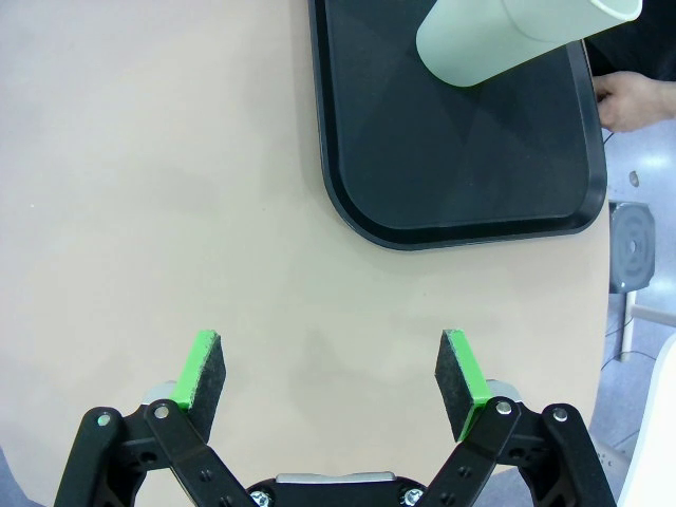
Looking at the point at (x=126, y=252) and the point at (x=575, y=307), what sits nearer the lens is the point at (x=126, y=252).
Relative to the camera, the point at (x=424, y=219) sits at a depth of 27 cm.
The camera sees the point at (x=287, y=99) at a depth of 25 cm.
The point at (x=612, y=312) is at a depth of 135 cm.
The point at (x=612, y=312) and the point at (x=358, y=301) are 159 cm apart.
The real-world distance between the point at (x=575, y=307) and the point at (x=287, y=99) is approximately 31 cm.
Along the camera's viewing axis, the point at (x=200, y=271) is 25 cm out.
